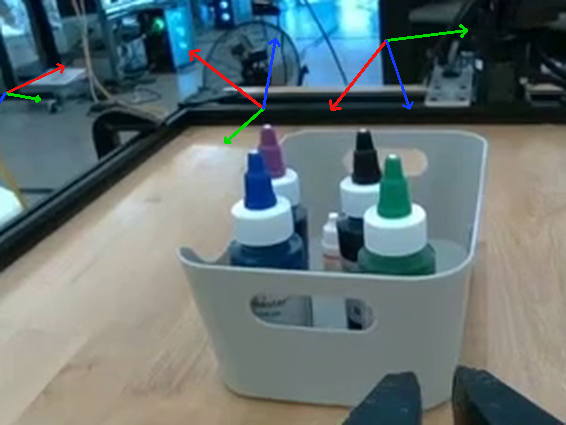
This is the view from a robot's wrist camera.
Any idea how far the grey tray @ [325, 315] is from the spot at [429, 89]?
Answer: 50.0 centimeters
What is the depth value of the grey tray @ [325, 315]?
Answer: 30.9 centimeters
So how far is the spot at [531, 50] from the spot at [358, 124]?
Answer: 20.8 centimeters
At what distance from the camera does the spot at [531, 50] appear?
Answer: 68.6 centimeters
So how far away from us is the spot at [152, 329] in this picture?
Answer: 39.7 centimeters
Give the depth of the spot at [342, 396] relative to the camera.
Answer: 30.2 centimeters
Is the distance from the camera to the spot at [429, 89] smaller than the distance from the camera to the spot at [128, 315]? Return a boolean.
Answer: false
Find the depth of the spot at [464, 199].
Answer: 40.9 centimeters
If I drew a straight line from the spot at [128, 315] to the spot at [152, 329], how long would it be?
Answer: 2.8 centimeters
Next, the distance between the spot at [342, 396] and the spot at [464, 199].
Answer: 17.0 centimeters
